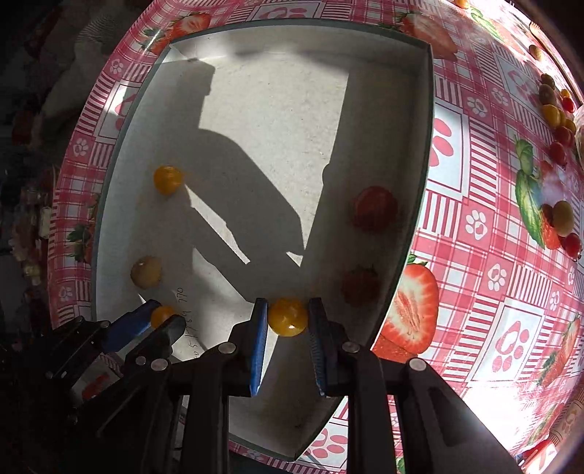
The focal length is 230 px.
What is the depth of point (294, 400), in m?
0.136
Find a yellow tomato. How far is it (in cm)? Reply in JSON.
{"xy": [287, 315], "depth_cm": 11.6}
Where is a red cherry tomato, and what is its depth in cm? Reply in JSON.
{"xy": [376, 204], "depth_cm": 10.3}
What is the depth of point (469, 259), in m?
0.108
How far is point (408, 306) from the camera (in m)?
0.120
